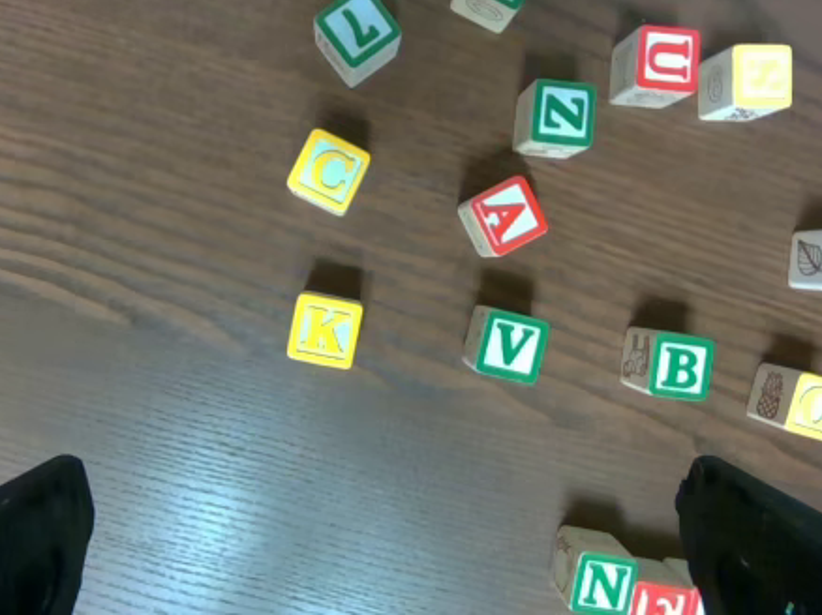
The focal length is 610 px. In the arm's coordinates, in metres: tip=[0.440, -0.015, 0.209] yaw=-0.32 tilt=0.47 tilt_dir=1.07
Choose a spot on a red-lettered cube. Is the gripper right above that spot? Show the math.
Red-lettered cube: pixel (657, 55)
Where the gripper would land: (340, 355)
Offset right in the image ≈ 0.148 m
Offset up in the image ≈ 0.143 m
Image right, in the arm's axes = (cos(yaw), sin(yaw)) = (cos(-0.32), sin(-0.32)) = (0.949, -0.315)
Image up, in the arm's axes = (-sin(yaw), cos(yaw)) = (0.315, 0.949)
Move = offset right · image right + offset up · image up = 0.148 · (0.949, -0.315) + 0.143 · (0.315, 0.949) = (0.185, 0.089) m
Target = tip + move = (0.440, -0.015) + (0.185, 0.089) = (0.625, 0.074) m
Length of the move = √(0.185² + 0.089²) = 0.205 m
Lined up (within 0.02 m)? 0.205 ≥ 0.02, so no
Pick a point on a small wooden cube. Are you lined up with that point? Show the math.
Small wooden cube: pixel (357, 30)
Where the gripper would land: (340, 355)
Offset right in the image ≈ 0.006 m
Offset up in the image ≈ 0.148 m
Image right, in the arm's axes = (cos(yaw), sin(yaw)) = (cos(-0.32), sin(-0.32)) = (0.949, -0.315)
Image up, in the arm's axes = (-sin(yaw), cos(yaw)) = (0.315, 0.949)
Move = offset right · image right + offset up · image up = 0.006 · (0.949, -0.315) + 0.148 · (0.315, 0.949) = (0.052, 0.139) m
Target = tip + move = (0.440, -0.015) + (0.052, 0.139) = (0.492, 0.124) m
Length of the move = √(0.052² + 0.139²) = 0.148 m
Lined up (within 0.02 m)? 0.148 ≥ 0.02, so no
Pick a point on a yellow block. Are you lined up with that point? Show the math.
Yellow block: pixel (331, 164)
Where the gripper would land: (340, 355)
Offset right in the image ≈ -0.005 m
Offset up in the image ≈ 0.088 m
Image right, in the arm's axes = (cos(yaw), sin(yaw)) = (cos(-0.32), sin(-0.32)) = (0.949, -0.315)
Image up, in the arm's axes = (-sin(yaw), cos(yaw)) = (0.315, 0.949)
Move = offset right · image right + offset up · image up = -0.005 · (0.949, -0.315) + 0.088 · (0.315, 0.949) = (0.023, 0.085) m
Target = tip + move = (0.440, -0.015) + (0.023, 0.085) = (0.463, 0.070) m
Length of the move = √(0.023² + 0.085²) = 0.088 m
Lined up (within 0.02 m)? 0.088 ≥ 0.02, so no
